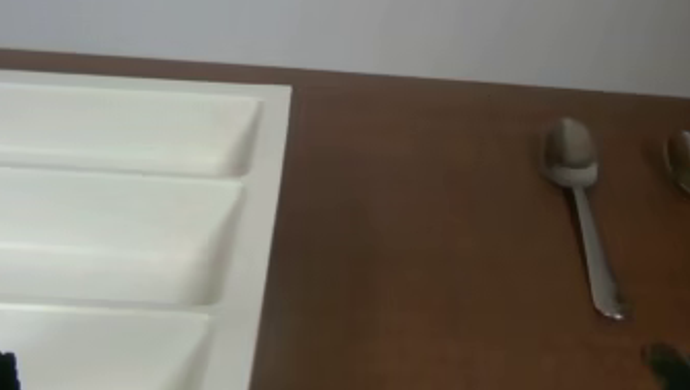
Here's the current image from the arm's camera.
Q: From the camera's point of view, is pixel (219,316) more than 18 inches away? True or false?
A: false
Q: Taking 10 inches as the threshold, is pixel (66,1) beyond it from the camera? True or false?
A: true
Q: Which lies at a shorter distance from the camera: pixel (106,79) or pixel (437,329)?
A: Pixel (437,329) is closer.
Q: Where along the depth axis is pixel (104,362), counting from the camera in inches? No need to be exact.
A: About 11 inches.
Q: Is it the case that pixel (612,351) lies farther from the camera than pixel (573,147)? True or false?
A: false
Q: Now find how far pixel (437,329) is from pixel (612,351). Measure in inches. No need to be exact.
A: roughly 4 inches
